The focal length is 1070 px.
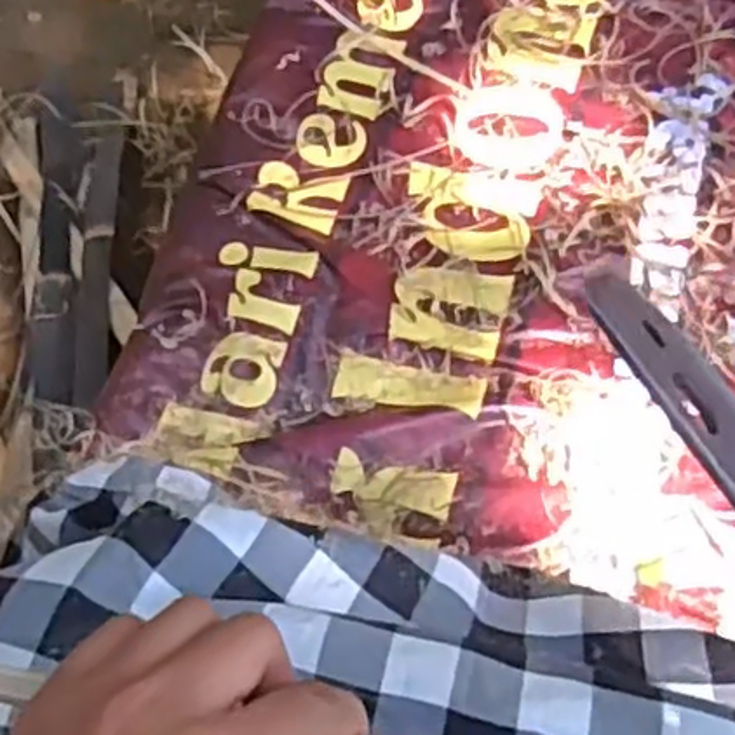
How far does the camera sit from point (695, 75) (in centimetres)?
84.8

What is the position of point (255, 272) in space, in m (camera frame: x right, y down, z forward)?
(-0.082, -0.070, 0.780)

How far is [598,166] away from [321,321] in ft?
0.785

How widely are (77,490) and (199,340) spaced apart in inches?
6.91

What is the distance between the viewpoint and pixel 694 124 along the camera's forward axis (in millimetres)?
819

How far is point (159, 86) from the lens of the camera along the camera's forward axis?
1374mm

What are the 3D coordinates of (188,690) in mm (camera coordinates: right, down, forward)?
(-47, 84, 286)

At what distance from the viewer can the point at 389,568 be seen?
21.60 inches

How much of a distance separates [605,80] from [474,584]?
18.02 inches

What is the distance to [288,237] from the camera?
79.4 centimetres

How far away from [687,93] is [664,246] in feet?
0.483

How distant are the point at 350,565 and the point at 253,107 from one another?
1.427 ft

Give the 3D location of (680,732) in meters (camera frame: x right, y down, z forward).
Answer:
(0.129, 0.149, 0.453)

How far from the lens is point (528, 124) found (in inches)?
32.58

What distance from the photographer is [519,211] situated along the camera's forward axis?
0.798 meters

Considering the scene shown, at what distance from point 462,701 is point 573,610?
0.423ft

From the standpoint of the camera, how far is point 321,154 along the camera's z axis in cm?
83.0

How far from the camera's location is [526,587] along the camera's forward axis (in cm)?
59.7
